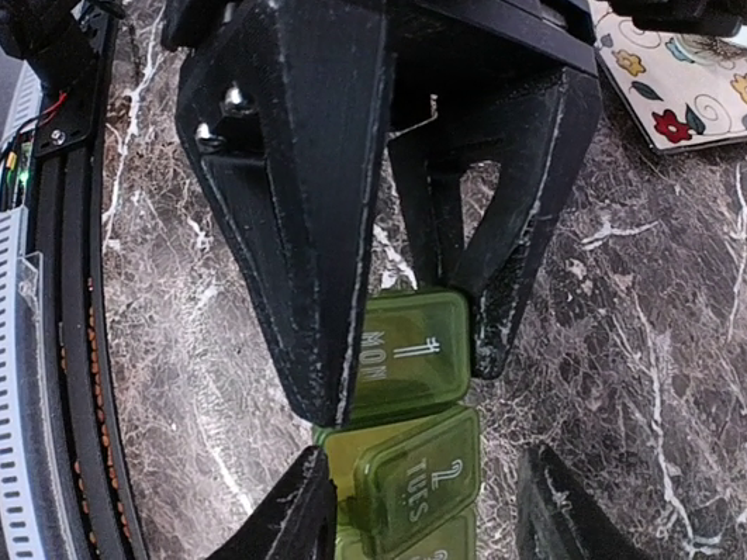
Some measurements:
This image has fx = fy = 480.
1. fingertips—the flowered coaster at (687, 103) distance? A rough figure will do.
42 cm.
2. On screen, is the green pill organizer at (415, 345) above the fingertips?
Yes.
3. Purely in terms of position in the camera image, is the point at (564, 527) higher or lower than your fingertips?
Lower.
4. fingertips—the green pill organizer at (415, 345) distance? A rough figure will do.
3 cm.
